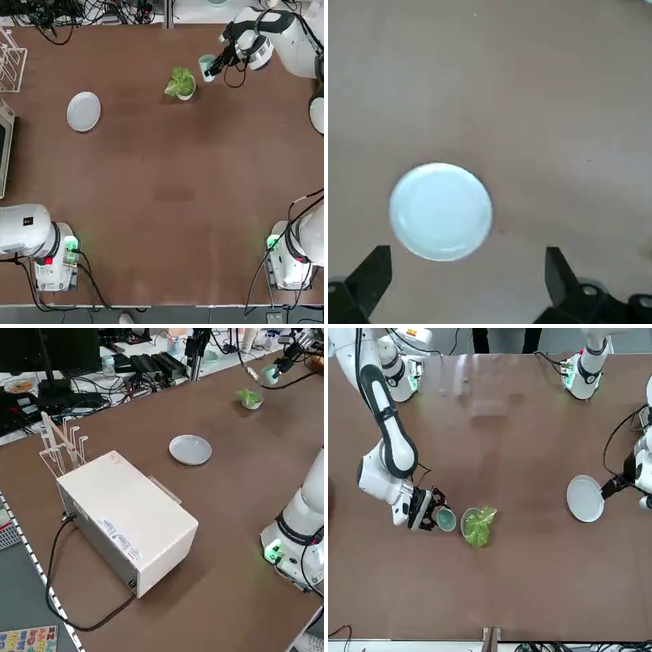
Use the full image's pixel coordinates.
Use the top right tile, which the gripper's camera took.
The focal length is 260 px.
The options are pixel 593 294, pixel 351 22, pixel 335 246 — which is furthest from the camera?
pixel 335 246

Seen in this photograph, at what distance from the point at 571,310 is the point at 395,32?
510 mm

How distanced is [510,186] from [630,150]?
0.774 ft

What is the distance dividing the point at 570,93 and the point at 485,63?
0.540 ft

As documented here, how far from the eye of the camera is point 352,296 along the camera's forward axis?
0.320 ft

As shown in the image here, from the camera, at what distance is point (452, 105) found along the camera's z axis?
48.0cm

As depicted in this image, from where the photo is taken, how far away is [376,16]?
0.459 metres

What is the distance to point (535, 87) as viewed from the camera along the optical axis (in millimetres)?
482

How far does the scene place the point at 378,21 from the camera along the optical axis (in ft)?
1.511

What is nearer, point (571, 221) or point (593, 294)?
point (593, 294)

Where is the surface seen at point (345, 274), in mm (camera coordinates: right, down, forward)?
(-286, 225, 506)

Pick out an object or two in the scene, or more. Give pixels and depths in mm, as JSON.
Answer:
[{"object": "larger grey dish", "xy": [441, 211], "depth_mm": 488}]

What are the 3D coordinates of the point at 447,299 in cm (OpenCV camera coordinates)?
(-8.6, 27.8, 51.8)

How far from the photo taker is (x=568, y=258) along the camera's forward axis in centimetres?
51.8

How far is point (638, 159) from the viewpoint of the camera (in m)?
0.502

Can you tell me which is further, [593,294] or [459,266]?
[459,266]

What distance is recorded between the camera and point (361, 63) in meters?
0.466

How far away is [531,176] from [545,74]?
0.189 meters
